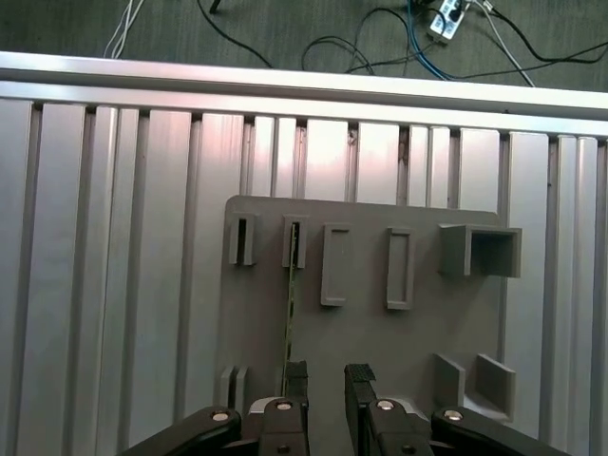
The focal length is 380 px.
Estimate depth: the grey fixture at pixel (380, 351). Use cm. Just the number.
27.5
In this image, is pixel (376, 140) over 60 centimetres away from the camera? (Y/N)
N.
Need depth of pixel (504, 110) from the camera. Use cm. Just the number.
29.6
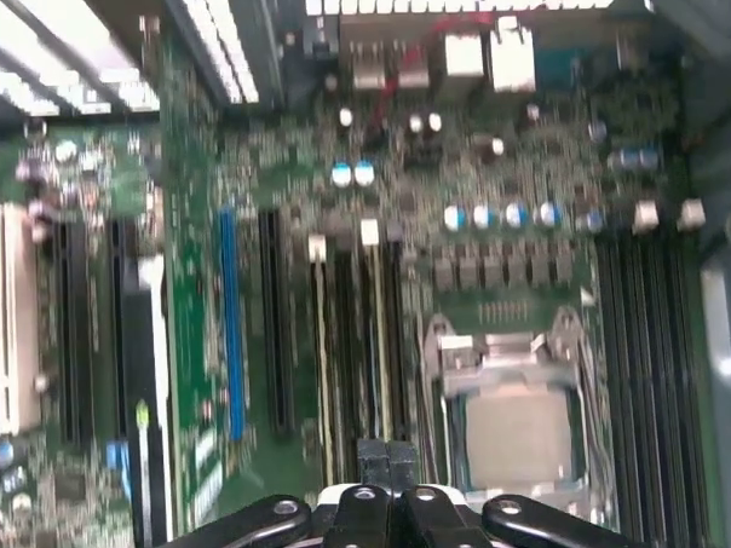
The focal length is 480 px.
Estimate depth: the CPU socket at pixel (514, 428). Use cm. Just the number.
19.8
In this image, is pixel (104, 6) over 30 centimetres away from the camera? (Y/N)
N.
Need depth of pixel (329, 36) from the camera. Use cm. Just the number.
18.0
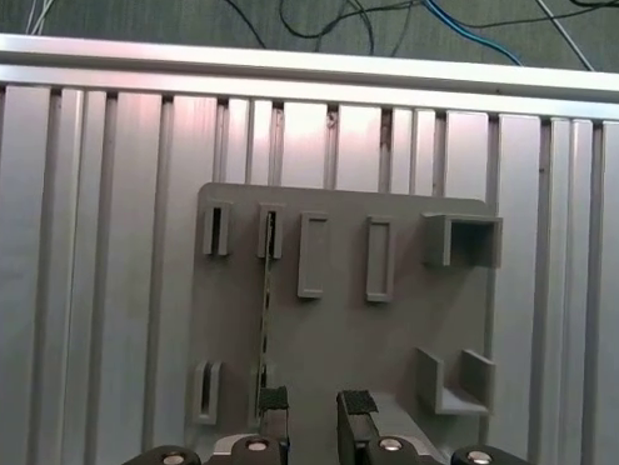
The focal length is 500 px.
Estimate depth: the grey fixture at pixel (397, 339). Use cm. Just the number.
35.4
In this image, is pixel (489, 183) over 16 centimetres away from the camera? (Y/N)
Y.
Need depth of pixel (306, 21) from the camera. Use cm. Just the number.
119.7
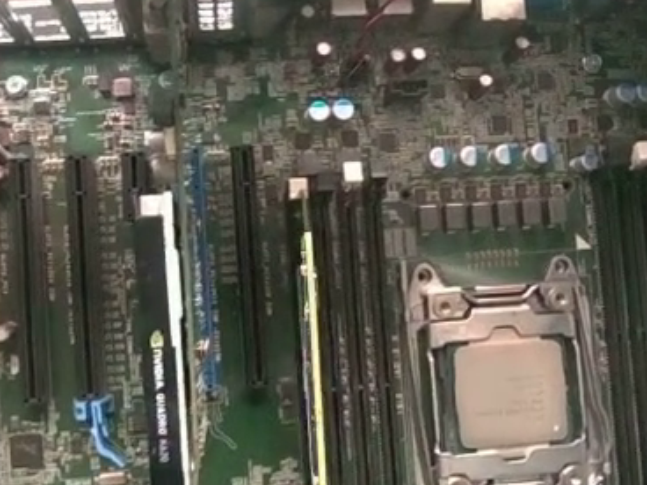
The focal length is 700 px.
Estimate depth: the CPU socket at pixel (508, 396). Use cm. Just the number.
26.9
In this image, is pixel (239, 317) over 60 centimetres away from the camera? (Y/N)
N.
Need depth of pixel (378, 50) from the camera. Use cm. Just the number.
27.9
